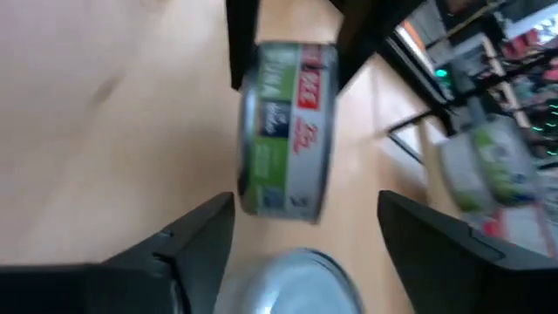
<question>Which is closer to where the photo was taken from, the spot at <402, 174> or the spot at <291, 288>?</question>
<answer>spot at <291, 288></answer>
<question>How far off is the spot at <45, 252> from whoever took this picture? Measure in cm. Round it. Leave out the unit.</question>
<answer>10</answer>
<question>The spot at <92, 17> vs the spot at <187, 76>, which is nearer the lens?</question>
<answer>spot at <92, 17></answer>
